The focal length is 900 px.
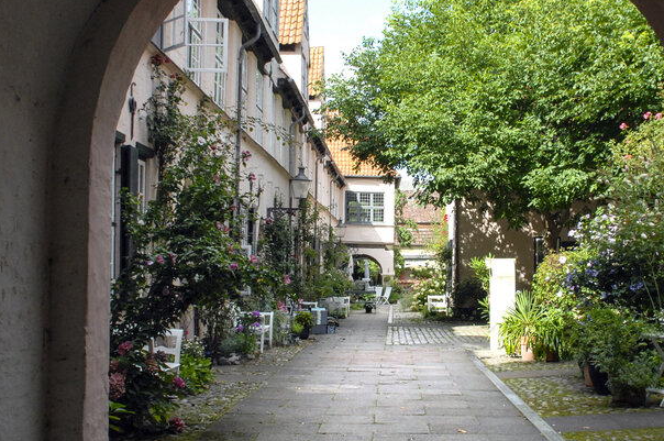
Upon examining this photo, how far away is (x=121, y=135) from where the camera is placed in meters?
10.1

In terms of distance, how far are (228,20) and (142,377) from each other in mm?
8017

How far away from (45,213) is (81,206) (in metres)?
0.16

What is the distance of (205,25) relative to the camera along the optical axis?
14.0 metres

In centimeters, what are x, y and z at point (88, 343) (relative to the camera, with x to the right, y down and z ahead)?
(-107, 55, 411)

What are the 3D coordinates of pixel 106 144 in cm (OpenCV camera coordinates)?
(-105, -35, 433)

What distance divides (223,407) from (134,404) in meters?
1.90

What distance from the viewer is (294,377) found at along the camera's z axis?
466 inches

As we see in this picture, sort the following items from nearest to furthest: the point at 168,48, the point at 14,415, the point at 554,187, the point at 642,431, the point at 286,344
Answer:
the point at 14,415 → the point at 642,431 → the point at 168,48 → the point at 286,344 → the point at 554,187

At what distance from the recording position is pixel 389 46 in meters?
29.1

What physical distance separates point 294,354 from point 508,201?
356 inches

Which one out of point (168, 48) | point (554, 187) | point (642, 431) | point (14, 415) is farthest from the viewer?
point (554, 187)

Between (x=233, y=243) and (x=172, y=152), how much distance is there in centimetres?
276

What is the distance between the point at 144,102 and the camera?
11.1 meters

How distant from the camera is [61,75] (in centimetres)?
413

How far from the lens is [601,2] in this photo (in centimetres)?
1923

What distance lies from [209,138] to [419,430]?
6.45 m

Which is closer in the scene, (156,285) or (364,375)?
(156,285)

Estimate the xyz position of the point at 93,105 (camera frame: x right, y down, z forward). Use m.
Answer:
(-1.05, -0.51, 4.11)

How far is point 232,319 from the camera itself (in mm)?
14161

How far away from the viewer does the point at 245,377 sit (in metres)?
11.7

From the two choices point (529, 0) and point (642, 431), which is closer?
point (642, 431)

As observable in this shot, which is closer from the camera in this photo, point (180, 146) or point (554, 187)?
point (180, 146)
